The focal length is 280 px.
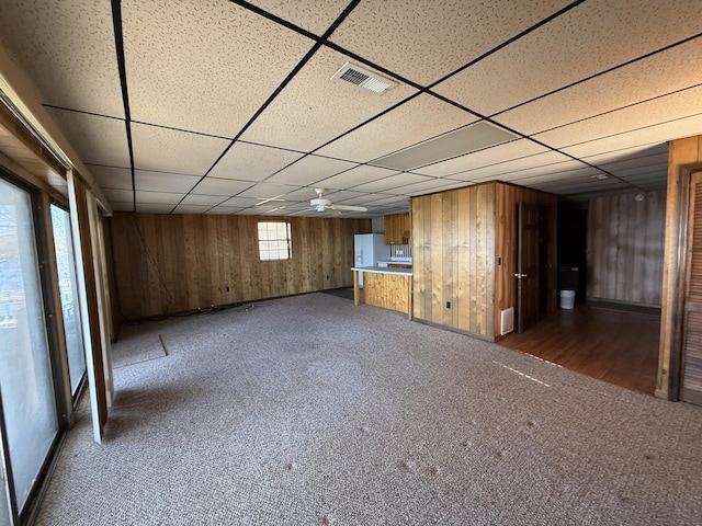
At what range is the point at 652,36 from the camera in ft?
3.41

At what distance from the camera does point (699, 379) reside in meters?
2.31

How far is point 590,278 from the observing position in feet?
19.9

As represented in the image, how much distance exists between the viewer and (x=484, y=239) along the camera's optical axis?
153 inches

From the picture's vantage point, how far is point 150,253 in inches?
237

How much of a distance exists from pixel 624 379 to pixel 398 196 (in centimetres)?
360

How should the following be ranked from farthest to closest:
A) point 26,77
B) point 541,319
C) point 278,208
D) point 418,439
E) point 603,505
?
point 278,208
point 541,319
point 418,439
point 603,505
point 26,77

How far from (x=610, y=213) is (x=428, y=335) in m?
4.88

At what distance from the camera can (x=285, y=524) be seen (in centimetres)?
144

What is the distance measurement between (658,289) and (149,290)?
9.98m

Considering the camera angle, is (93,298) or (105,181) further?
(105,181)

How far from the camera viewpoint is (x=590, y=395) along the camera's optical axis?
2.52 m

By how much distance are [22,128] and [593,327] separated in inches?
248

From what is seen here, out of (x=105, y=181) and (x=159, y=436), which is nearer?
(x=159, y=436)

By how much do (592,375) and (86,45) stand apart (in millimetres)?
4319

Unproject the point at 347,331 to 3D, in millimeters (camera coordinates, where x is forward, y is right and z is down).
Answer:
(4562, -62, 1108)

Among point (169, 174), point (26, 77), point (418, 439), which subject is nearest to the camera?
point (26, 77)

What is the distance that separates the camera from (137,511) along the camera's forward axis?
1543 mm

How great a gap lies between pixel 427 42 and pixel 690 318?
3054 millimetres

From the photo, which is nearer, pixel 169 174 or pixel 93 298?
pixel 93 298

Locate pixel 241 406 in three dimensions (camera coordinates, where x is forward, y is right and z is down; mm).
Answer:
(2535, -980, 1285)

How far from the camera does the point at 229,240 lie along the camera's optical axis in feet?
22.7

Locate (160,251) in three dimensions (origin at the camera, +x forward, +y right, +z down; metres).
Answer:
(6.12, -4.12, -0.25)
